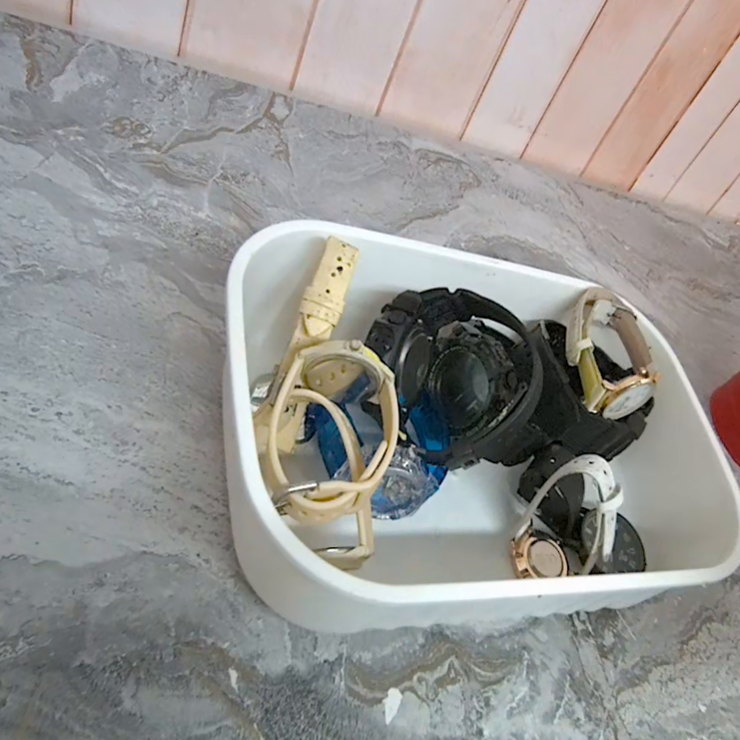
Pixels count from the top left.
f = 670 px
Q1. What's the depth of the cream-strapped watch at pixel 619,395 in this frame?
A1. about 324 mm

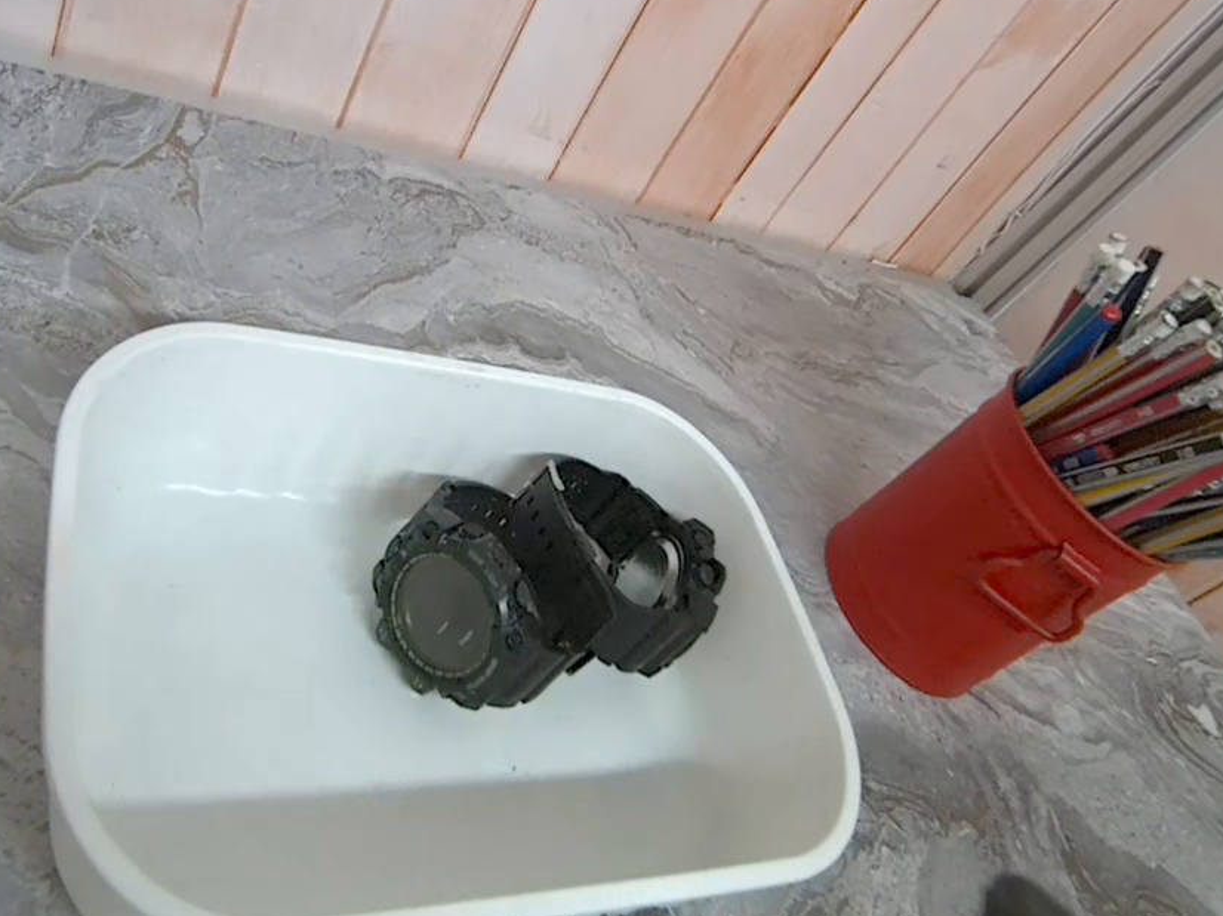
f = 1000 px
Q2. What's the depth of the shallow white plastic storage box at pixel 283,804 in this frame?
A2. about 283 mm

